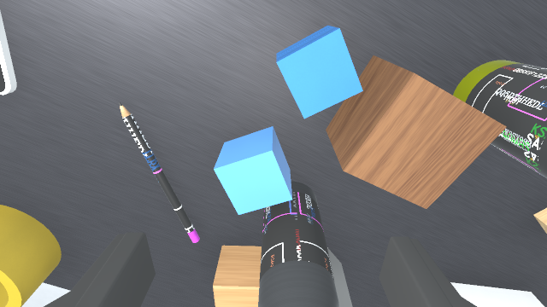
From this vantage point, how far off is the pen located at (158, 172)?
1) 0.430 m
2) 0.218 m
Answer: 2
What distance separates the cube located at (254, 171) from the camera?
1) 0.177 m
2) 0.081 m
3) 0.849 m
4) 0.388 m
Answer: 1
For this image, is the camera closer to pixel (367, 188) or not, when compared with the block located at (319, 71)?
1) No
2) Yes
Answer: 1
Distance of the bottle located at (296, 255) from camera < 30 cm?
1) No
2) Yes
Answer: 2
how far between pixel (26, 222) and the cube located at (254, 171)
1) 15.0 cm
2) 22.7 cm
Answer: 2
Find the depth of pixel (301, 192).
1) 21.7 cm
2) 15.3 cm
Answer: 1
